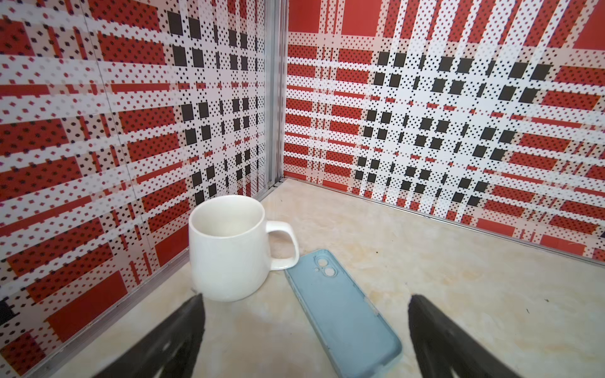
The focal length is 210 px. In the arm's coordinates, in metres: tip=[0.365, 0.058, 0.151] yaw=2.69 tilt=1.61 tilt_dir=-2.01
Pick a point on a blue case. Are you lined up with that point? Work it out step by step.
Blue case: at (360, 341)
Where the gripper would land, going straight down: below the image
Offset right in the image ≈ 0.070 m
Offset up in the image ≈ 0.075 m
Image right, in the arm's axes = (cos(yaw), sin(yaw)) = (cos(2.69), sin(2.69)) = (-0.900, 0.436)
Image up, in the arm's axes = (-sin(yaw), cos(yaw)) = (-0.436, -0.900)
Move = offset right × image right + offset up × image up = 0.070 × (-0.900, 0.436) + 0.075 × (-0.436, -0.900) = (-0.096, -0.037) m
Target = tip + move = (0.365, 0.058) + (-0.096, -0.037) = (0.269, 0.021) m
Length of the move = √((-0.096)² + (-0.037)²) = 0.103 m
Lined up (within 0.02 m)? 0.103 ≥ 0.02, so no
